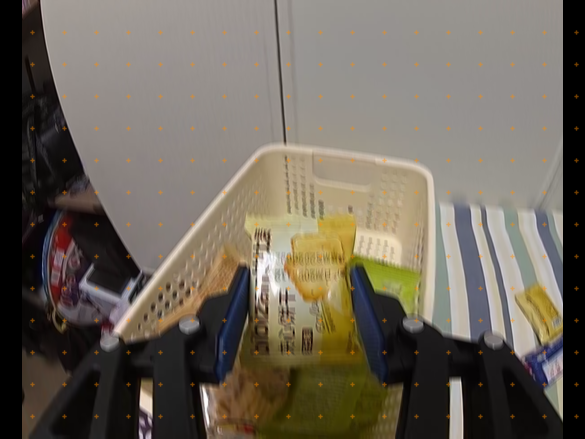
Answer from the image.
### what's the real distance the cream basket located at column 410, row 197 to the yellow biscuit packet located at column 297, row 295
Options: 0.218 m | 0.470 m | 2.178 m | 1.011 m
0.218 m

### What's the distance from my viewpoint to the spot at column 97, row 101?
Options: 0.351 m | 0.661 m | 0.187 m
0.351 m

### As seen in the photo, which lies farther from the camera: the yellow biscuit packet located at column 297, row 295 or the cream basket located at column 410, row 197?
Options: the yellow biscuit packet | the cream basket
the cream basket

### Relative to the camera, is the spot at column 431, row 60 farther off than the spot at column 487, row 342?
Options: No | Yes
Yes

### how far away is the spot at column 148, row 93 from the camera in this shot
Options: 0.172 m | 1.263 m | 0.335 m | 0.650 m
0.335 m

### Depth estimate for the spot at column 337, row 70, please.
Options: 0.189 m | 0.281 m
0.281 m

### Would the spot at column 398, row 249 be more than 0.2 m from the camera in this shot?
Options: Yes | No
Yes

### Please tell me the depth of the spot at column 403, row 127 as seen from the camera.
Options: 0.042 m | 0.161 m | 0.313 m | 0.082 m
0.313 m

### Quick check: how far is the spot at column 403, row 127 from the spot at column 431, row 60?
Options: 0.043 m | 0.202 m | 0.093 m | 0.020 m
0.093 m

